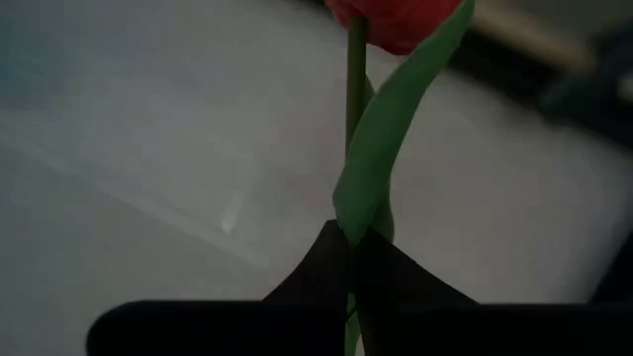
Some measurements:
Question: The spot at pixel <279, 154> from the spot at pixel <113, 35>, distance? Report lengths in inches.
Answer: Approx. 5.1 inches.

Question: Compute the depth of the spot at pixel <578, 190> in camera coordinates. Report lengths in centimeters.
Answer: Approx. 18.1 centimeters.

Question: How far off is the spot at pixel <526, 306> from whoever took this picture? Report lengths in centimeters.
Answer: Approx. 3.6 centimeters.

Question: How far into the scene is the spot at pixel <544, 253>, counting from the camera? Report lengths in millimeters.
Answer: Approx. 185 millimeters.

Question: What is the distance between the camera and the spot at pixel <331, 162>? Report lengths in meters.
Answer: Approx. 0.192 meters.

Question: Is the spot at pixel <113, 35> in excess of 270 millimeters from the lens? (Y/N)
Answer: N.

